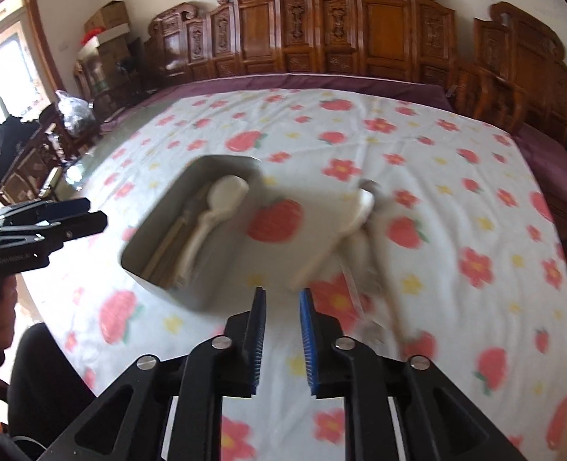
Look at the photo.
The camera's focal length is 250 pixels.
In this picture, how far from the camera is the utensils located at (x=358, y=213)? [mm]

About 298 millimetres.

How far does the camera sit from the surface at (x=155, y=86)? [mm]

About 1511 millimetres.

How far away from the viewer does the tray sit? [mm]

About 244 millimetres.

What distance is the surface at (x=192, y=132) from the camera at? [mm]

About 536 millimetres.

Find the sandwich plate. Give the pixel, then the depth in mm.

No sandwich plate in view, so I can't say.

